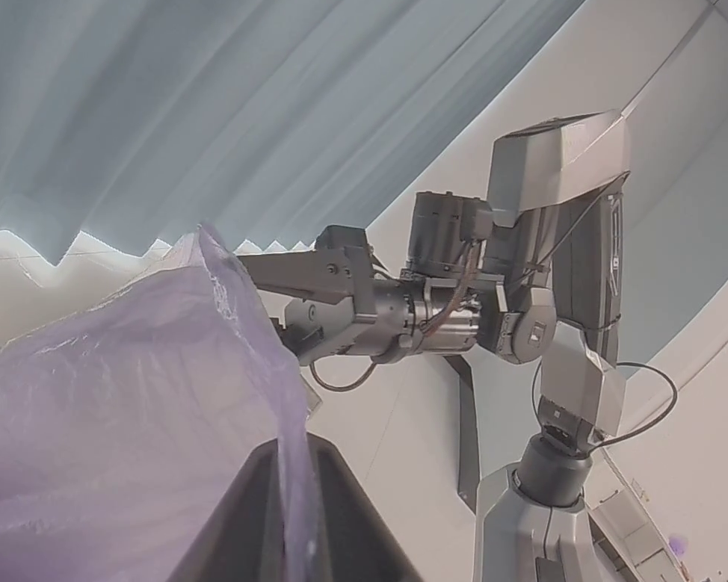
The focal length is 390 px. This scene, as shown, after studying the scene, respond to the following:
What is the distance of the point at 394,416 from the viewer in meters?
1.27

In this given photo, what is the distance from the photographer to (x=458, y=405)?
177.3 centimetres

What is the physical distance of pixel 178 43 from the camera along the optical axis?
0.45 m

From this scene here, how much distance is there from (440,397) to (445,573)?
847 millimetres

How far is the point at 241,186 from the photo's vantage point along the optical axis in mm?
921

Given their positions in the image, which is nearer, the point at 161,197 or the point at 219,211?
the point at 161,197

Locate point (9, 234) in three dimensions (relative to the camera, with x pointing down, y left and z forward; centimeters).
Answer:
(-9.4, 68.5, 55.5)

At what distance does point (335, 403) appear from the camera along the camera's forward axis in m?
1.08

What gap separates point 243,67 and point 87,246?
21.06 inches

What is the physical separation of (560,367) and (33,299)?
2.616 ft

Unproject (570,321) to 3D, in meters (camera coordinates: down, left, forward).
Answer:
(0.032, -0.196, 0.357)

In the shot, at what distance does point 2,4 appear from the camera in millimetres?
236

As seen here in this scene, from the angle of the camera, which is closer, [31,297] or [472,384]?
[31,297]

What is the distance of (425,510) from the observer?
101.6 cm

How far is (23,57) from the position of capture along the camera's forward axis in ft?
0.94

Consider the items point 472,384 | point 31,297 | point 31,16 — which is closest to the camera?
point 31,16

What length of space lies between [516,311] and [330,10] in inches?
23.48

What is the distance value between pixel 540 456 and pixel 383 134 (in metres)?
1.08

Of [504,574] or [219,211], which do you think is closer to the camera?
[504,574]

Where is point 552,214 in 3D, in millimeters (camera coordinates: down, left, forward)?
(-57, -150, 294)

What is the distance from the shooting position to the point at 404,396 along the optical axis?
143.1 cm

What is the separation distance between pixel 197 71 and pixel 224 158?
28.2 cm

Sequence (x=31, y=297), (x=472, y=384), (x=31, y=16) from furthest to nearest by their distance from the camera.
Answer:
(x=472, y=384), (x=31, y=297), (x=31, y=16)
